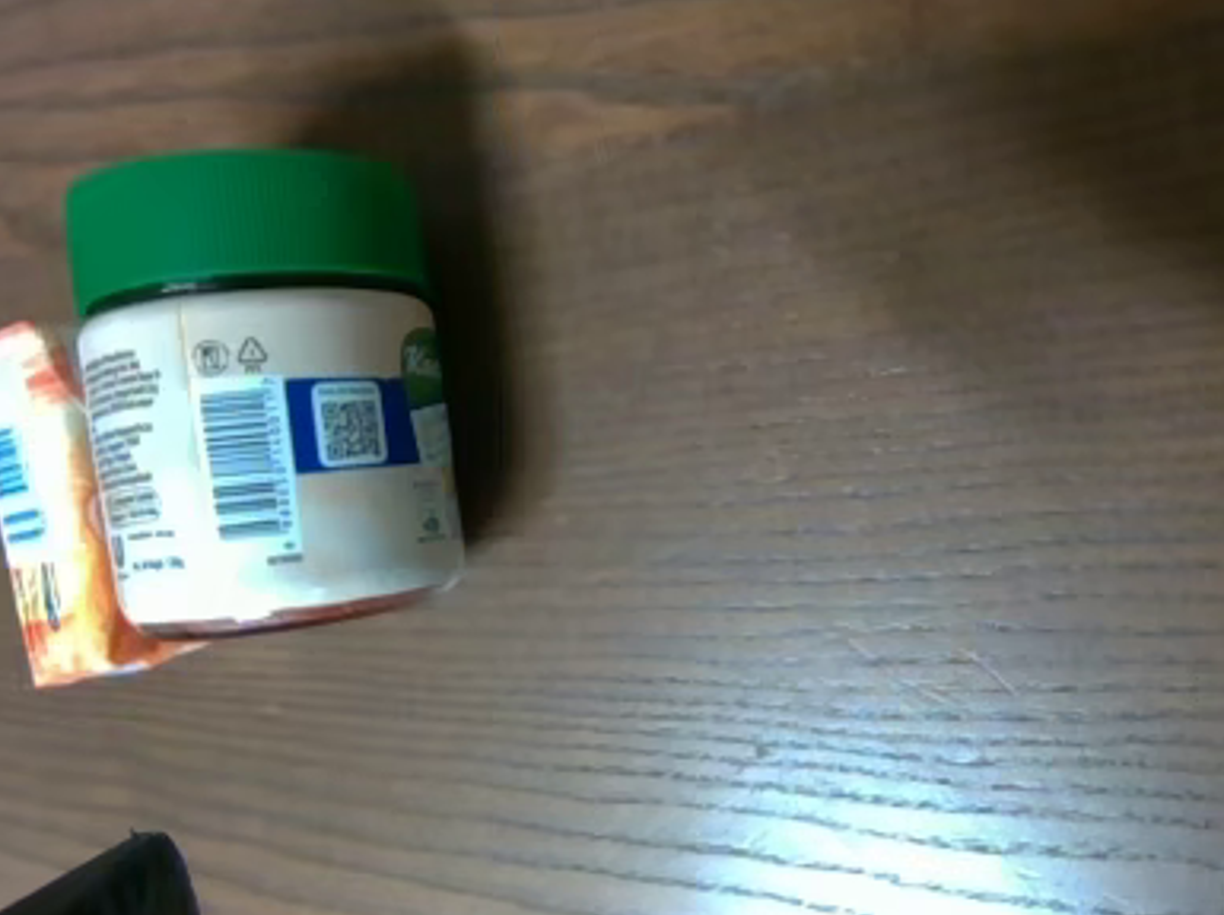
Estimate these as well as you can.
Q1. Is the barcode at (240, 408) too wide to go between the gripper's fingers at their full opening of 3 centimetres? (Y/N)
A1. N.

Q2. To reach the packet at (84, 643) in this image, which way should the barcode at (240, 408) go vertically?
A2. Down.

